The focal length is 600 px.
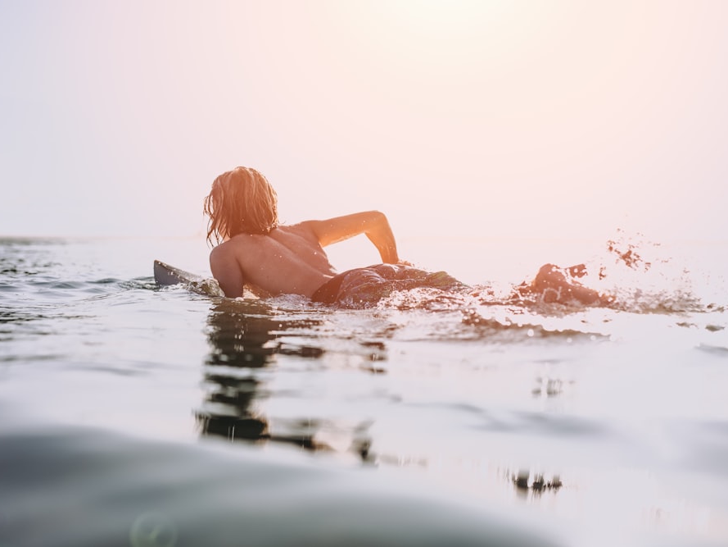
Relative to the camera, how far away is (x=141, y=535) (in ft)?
3.51

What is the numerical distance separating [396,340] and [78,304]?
2910 mm

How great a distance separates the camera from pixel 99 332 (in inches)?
132

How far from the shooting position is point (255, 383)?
7.42 feet

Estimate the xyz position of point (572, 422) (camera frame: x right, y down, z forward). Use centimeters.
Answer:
(65, 46, 187)

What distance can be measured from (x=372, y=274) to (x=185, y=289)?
232cm

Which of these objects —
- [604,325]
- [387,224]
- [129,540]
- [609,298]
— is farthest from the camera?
[387,224]

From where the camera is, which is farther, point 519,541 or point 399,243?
point 399,243

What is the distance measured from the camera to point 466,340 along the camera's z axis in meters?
3.19

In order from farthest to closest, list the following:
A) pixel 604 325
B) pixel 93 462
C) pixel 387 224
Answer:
pixel 387 224 → pixel 604 325 → pixel 93 462

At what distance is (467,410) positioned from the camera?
198 centimetres

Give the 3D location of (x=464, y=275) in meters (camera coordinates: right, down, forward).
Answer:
(1.77, 0.03, 10.55)

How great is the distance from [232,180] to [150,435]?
388 centimetres

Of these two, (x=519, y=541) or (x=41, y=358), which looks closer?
(x=519, y=541)

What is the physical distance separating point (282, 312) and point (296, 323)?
1.79ft

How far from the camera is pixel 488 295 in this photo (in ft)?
14.6

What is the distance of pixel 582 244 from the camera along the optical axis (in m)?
45.5

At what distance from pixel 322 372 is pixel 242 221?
9.91 ft

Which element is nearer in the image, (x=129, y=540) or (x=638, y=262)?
(x=129, y=540)

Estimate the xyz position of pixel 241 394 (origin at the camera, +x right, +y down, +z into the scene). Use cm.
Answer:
(-43, 43, 210)

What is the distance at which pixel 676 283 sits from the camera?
5.01 m

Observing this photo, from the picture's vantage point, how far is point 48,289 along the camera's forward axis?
19.8 ft

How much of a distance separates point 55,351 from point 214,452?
5.40 feet
